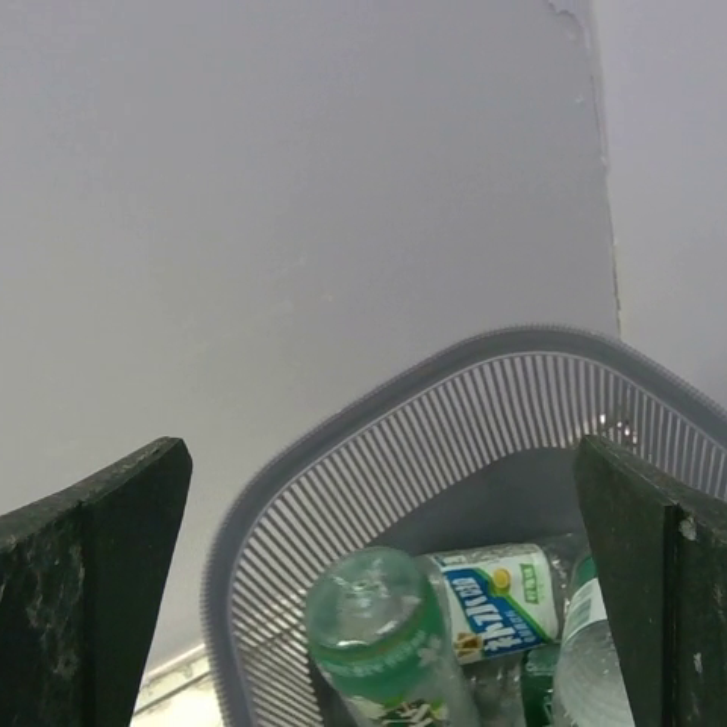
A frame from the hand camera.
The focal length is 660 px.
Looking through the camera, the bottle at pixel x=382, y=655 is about 286 mm away.
